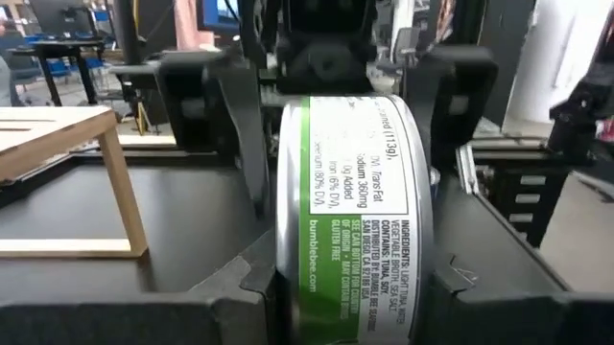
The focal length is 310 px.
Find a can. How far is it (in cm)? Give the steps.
Location: (355, 216)
Opposite edges: (276, 220), (432, 220)
Size in pixels = 432 - 276 = 156 px
Physical size ≈ 3.5 cm
Distance from the camera = focal length * physical size / size in pixels = 310 * 3.5 / 156 = 7.0 cm
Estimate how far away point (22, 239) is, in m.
0.39
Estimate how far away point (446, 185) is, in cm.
51.2
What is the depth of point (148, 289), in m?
0.31
